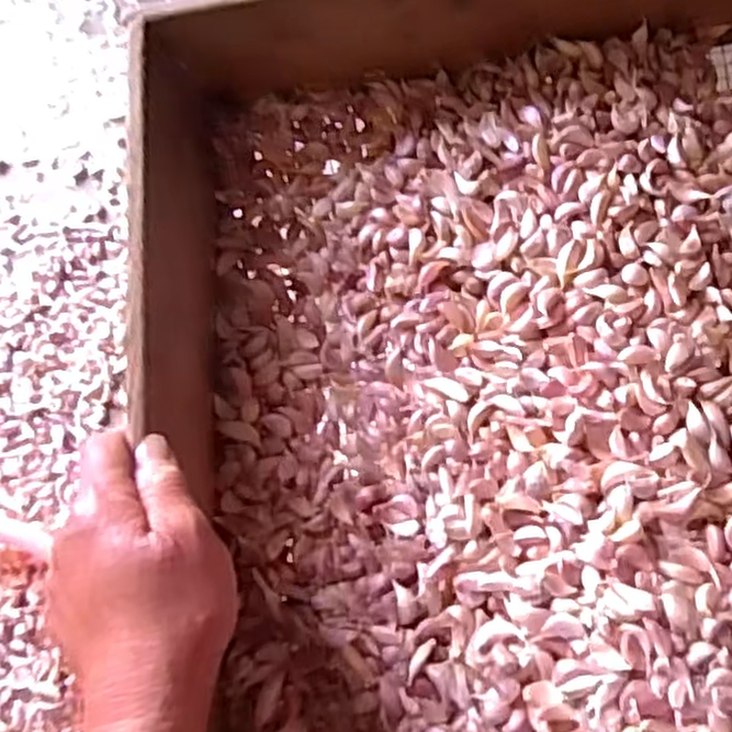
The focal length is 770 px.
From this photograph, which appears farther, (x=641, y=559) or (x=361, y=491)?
(x=361, y=491)

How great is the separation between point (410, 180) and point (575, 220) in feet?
0.367

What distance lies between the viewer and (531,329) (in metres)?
0.441

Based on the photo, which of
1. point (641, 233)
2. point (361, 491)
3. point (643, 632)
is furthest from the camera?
point (361, 491)

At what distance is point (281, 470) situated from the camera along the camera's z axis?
0.483 meters

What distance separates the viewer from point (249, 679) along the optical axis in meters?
0.466

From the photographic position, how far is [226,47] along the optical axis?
477 millimetres

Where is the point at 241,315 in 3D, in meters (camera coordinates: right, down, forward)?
(-0.074, -0.034, 0.499)

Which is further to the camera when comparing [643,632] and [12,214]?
[12,214]

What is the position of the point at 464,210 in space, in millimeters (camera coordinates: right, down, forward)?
(62, -96, 461)

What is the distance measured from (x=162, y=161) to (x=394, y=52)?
15.6cm

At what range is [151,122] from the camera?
44.4 cm

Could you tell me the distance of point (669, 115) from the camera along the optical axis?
440 millimetres

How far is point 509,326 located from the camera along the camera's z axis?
0.445 meters

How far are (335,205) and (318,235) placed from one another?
0.022 meters

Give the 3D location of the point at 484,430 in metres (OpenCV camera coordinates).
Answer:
(0.071, 0.036, 0.448)

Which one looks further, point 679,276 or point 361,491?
point 361,491

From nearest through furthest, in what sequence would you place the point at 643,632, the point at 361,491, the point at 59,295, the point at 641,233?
the point at 643,632 → the point at 641,233 → the point at 361,491 → the point at 59,295

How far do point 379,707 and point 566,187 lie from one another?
1.026ft

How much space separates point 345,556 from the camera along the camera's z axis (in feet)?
1.566

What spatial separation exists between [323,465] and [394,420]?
0.166 feet

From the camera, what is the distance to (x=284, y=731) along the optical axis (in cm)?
46.0

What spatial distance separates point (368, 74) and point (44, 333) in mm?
537
